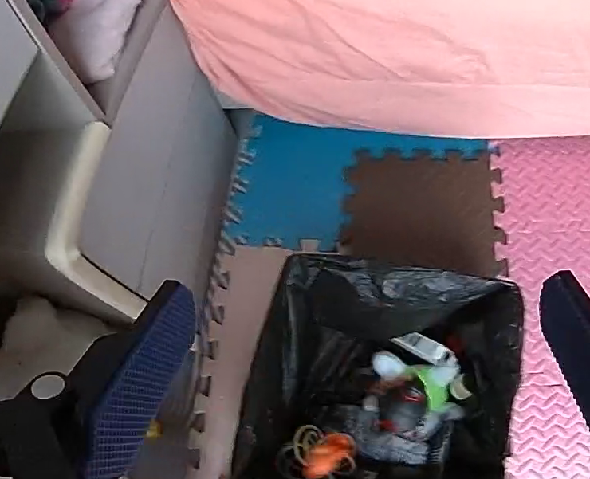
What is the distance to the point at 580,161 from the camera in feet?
2.756

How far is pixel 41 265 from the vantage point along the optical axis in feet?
1.796

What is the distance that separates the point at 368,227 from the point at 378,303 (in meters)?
0.271

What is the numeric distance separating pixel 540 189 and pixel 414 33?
1.297 feet

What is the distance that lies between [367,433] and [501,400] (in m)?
0.217

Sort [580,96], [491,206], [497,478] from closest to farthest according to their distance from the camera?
[497,478] → [580,96] → [491,206]

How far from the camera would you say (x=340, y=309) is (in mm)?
689

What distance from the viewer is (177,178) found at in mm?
797

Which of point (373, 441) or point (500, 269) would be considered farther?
point (500, 269)

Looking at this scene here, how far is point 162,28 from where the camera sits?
696 mm

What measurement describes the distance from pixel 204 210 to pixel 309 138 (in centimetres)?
27.7

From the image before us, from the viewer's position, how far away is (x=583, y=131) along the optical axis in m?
0.804

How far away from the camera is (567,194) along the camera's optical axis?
2.695 ft

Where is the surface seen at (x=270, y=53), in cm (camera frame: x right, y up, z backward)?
(-4.5, 30.2, -76.2)

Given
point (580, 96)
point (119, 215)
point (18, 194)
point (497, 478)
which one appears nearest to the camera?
point (497, 478)

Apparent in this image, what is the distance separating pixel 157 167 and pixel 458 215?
0.531 metres

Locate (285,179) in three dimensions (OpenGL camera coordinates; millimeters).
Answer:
(-20, 120, -989)

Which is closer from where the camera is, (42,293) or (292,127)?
(42,293)

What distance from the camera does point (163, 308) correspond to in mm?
107

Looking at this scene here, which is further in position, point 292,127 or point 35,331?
point 292,127

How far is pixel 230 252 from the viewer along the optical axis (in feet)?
3.109

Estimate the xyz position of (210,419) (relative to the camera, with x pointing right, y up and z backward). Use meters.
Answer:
(-0.153, -0.318, -0.814)

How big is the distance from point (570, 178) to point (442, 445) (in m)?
0.559
